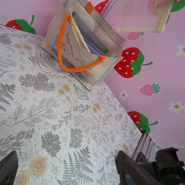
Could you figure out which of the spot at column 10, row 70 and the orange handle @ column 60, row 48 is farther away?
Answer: the orange handle @ column 60, row 48
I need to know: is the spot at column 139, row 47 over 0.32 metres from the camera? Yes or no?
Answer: yes
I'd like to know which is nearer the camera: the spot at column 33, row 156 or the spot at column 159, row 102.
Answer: the spot at column 33, row 156
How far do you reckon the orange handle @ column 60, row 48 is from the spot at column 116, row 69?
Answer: 0.441 metres
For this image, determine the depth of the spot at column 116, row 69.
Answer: 0.731 metres
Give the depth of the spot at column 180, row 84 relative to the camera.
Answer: 0.609 metres
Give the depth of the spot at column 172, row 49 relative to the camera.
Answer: 0.605 metres
